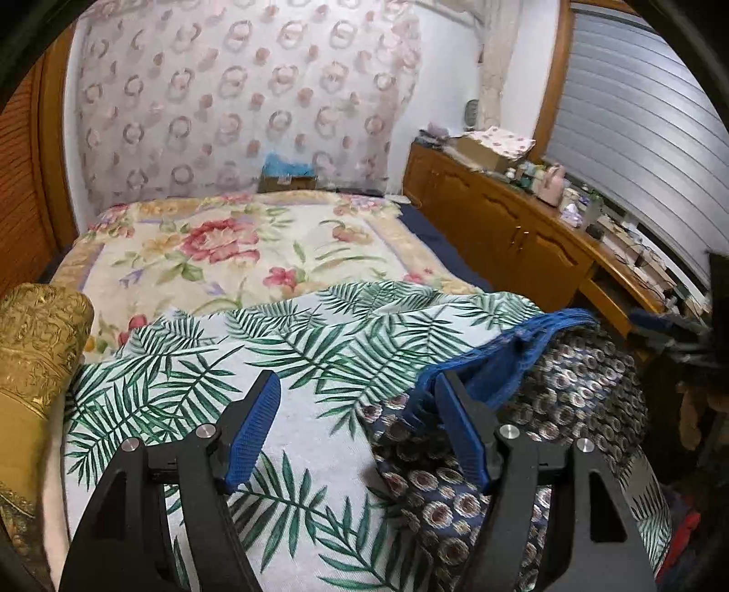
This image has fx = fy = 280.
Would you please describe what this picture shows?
Black gripper fingers with blue pads are in front of a dark, circle-patterned fabric item with a blue edge on a white cloth with green palm leaves, with a floral-covered bed, a patterned curtain and a cluttered wooden cabinet behind.
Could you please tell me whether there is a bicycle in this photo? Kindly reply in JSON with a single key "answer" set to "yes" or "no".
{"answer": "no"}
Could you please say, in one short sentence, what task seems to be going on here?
A patterned piece of fabric seems to be being handled, perhaps to fold it.
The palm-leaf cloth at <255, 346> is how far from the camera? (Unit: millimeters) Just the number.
199
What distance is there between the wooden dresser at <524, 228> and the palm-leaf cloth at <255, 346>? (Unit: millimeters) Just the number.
1362
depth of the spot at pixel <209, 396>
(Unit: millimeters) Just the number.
160
